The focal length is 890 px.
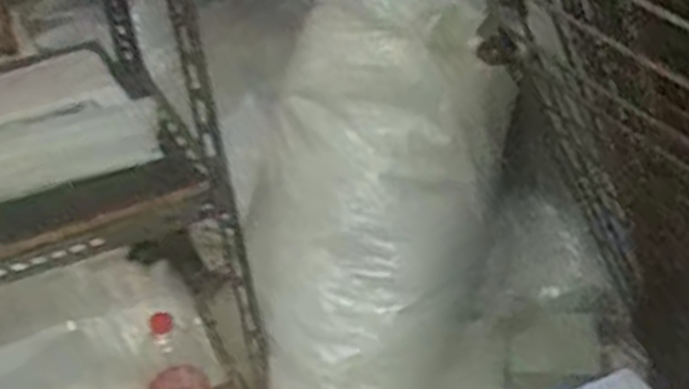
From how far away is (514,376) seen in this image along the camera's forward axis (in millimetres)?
1496

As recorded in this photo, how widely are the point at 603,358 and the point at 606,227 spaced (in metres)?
0.543

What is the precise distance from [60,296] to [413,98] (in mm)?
735

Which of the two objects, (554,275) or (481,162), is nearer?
(481,162)

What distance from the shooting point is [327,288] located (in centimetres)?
134.5

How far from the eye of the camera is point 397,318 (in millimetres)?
1368

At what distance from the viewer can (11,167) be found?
1.181m

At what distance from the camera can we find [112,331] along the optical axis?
1644 millimetres

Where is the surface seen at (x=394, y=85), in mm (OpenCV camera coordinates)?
(76, -165, 1354)

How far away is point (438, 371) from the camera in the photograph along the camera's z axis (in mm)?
1452

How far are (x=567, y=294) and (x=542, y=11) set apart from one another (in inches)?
27.54

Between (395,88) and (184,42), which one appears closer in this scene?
(184,42)

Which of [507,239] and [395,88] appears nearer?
[395,88]

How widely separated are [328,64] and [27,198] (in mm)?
488

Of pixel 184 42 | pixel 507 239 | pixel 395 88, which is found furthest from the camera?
pixel 507 239

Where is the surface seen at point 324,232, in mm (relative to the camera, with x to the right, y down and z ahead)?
(-30, 58, 1362)

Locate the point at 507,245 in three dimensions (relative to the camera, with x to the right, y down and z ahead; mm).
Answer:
(275, 87, 1498)

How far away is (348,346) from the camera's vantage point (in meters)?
1.320

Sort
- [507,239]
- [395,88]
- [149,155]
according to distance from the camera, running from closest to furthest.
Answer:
[149,155] → [395,88] → [507,239]

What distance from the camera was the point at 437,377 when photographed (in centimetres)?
145.6

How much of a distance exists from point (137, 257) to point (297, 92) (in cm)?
50.3

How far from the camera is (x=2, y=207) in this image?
1.194 meters

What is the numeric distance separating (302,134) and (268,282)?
0.250 metres
